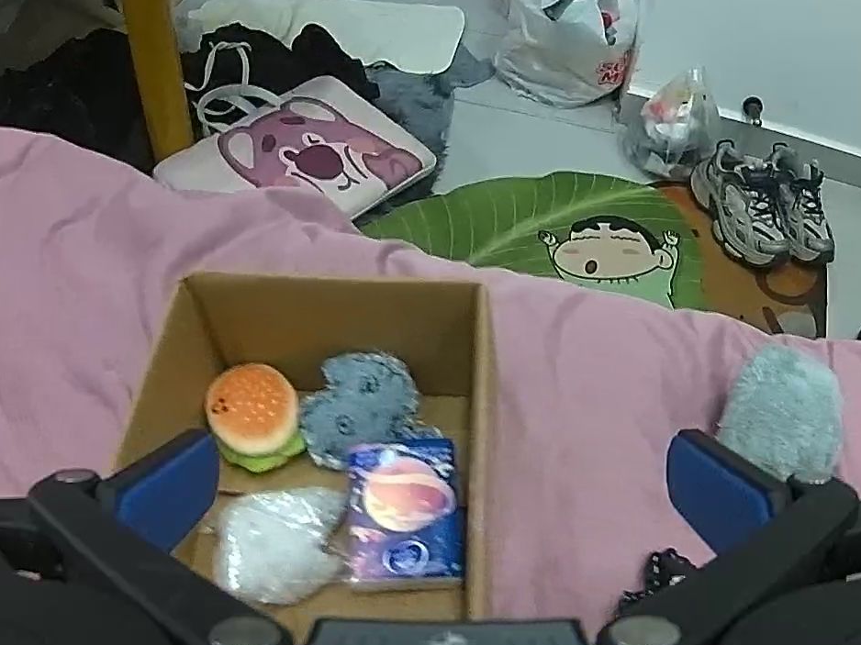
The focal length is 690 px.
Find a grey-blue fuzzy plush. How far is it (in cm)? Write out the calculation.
Location: (363, 406)
Endpoints: (300, 430), (412, 378)
Size in pixels = √((412 − 300)² + (430 − 378)²) = 123 px
True size ≈ 6.5 cm
Depth = focal length × true size ÷ size in pixels = 690 × 6.5 ÷ 123 = 36.5 cm
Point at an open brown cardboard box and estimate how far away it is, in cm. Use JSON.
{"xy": [483, 395], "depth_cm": 28.2}
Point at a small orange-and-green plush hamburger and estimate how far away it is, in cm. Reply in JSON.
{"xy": [255, 416], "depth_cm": 34.0}
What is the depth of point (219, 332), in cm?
35.7
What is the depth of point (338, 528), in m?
0.308
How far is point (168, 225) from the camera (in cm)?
44.8
